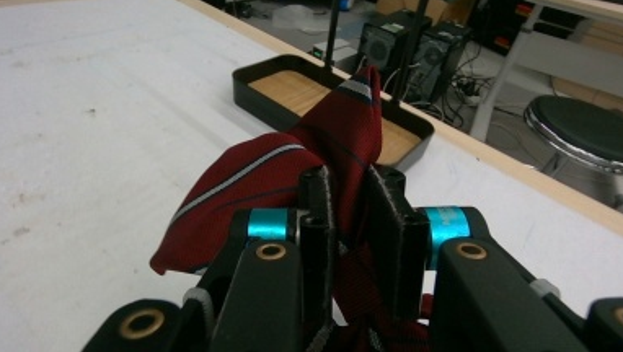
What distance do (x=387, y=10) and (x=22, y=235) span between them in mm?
2669

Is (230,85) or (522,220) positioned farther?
(230,85)

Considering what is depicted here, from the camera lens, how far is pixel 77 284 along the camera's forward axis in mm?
207

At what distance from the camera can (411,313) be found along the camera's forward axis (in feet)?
0.283

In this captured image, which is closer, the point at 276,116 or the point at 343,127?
the point at 343,127

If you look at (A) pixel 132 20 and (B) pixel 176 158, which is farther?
(A) pixel 132 20

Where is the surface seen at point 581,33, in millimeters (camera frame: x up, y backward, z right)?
(767, -1911, 1451)

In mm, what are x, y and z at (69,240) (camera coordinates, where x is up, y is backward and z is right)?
(-42, -227, -158)

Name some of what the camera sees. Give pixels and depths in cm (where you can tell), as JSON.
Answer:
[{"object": "tray", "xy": [258, 83]}, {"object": "white mat", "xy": [70, 116], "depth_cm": 32.5}, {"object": "tie", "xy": [287, 178]}]

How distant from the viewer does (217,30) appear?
20.58 inches

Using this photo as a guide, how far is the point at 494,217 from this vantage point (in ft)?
0.990

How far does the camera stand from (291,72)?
42.2cm

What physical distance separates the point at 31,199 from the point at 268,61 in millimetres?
258

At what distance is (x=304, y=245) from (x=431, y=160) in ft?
0.977

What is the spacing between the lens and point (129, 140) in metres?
0.310

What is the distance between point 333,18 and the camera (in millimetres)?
367

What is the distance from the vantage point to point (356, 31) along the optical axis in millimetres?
2433

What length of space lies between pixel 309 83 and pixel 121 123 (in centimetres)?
20.0
